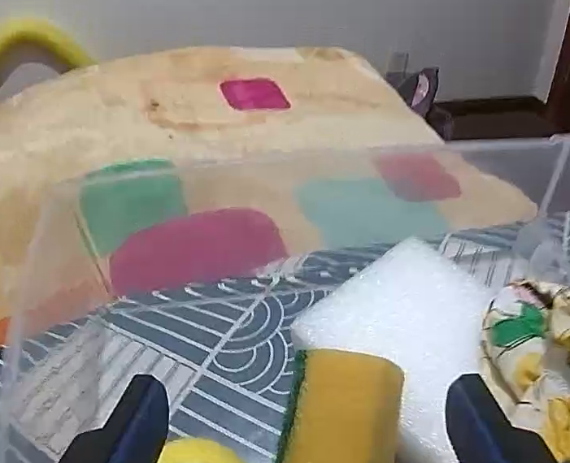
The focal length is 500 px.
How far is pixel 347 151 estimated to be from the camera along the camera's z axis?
219 millimetres

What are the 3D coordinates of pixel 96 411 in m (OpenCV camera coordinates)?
(-0.084, 0.078, 0.200)

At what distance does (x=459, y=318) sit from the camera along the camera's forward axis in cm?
19.5

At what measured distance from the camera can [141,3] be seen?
129.1 cm

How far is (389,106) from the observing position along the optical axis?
72.7 cm

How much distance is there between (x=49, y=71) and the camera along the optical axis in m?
1.286

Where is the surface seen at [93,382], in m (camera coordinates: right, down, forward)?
(-0.086, 0.067, 0.205)

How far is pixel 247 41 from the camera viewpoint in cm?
149.8

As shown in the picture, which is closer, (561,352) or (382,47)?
(561,352)

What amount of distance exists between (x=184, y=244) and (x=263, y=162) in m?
0.057

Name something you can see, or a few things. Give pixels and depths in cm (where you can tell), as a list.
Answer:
- clear plastic box (49, 317)
- white foam block (406, 309): 20.0 cm
- yellow sponge (337, 451): 13.7 cm
- floral fabric scrunchie (561, 357): 16.4 cm

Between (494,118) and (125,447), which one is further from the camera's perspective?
(494,118)

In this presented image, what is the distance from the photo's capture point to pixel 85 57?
1307 millimetres

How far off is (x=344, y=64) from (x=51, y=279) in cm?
72.7

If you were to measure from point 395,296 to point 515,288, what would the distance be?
0.050 m

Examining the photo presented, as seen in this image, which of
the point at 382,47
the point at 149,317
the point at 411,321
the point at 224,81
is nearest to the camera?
the point at 411,321

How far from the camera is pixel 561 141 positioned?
222 mm

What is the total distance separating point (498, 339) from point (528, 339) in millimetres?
11
